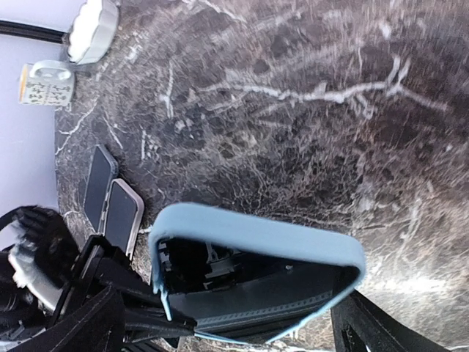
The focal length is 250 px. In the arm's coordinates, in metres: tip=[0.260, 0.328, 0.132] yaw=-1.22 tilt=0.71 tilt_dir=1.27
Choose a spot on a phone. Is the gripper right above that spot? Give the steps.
Phone: pixel (105, 169)
Spot straight below the gripper: (236, 298)
Gap right in the picture ≈ -0.303 m
Gap up in the picture ≈ 0.056 m
Picture right, in the arm's axes = (cos(yaw), sin(yaw)) = (cos(-1.22), sin(-1.22)) = (0.344, -0.939)
Picture up, in the arm's axes = (-sin(yaw), cos(yaw)) = (0.939, 0.344)
Move = gap right · picture right + gap up · picture up = -0.303 · (0.344, -0.939) + 0.056 · (0.939, 0.344) = (-0.052, 0.304) m
Goal = tip + move = (0.260, 0.328) + (-0.052, 0.304) = (0.208, 0.632) m
Distance to move = √((-0.052)² + 0.304²) = 0.308 m
Lined up (within 0.02 m)? 0.308 ≥ 0.02, so no
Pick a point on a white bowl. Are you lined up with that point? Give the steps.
White bowl: pixel (97, 21)
Spot straight below the gripper: (236, 298)
Gap right in the picture ≈ -0.303 m
Gap up in the picture ≈ 0.294 m
Picture right, in the arm's axes = (cos(yaw), sin(yaw)) = (cos(-1.22), sin(-1.22)) = (0.344, -0.939)
Picture up, in the arm's axes = (-sin(yaw), cos(yaw)) = (0.939, 0.344)
Move = gap right · picture right + gap up · picture up = -0.303 · (0.344, -0.939) + 0.294 · (0.939, 0.344) = (0.172, 0.386) m
Goal = tip + move = (0.260, 0.328) + (0.172, 0.386) = (0.432, 0.714) m
Distance to move = √(0.172² + 0.386²) = 0.423 m
Lined up (within 0.02 m)? 0.423 ≥ 0.02, so no
